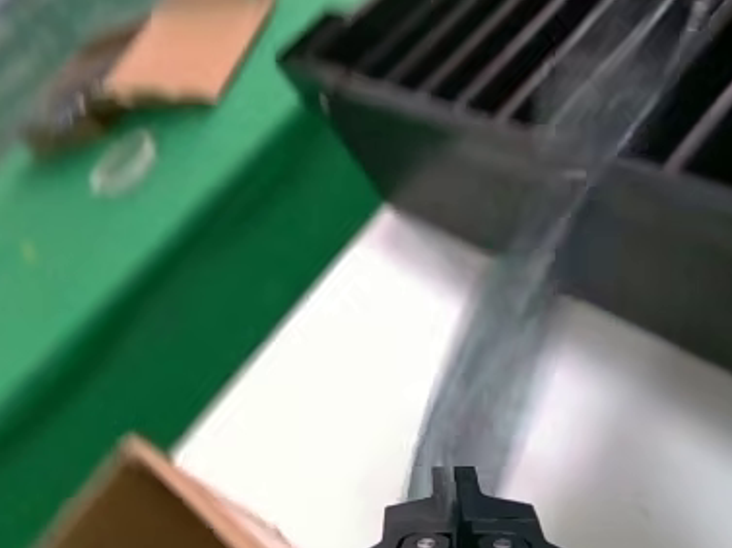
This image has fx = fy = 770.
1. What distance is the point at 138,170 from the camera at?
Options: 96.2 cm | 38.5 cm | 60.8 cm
96.2 cm
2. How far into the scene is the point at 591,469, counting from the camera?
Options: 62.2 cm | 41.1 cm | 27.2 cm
41.1 cm
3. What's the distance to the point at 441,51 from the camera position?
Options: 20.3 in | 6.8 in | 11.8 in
20.3 in
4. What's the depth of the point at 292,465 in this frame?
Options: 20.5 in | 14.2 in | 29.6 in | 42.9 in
20.5 in
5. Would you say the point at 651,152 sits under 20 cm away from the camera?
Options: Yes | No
No
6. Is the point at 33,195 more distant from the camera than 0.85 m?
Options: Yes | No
Yes
